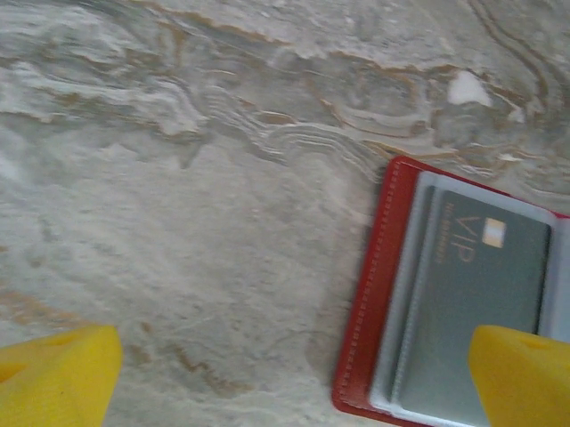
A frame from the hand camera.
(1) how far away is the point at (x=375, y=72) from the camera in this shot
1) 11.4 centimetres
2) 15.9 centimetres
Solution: 2) 15.9 centimetres
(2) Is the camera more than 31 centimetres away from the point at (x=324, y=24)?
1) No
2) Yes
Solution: 1) No
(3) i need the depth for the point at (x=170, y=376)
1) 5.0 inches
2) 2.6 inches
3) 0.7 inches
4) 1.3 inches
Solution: 1) 5.0 inches
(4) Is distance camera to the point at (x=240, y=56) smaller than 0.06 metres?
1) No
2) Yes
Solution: 1) No
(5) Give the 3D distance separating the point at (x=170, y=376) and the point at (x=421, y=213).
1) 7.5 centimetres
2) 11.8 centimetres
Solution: 2) 11.8 centimetres
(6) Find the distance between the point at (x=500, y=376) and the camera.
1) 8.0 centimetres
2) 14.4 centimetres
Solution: 1) 8.0 centimetres
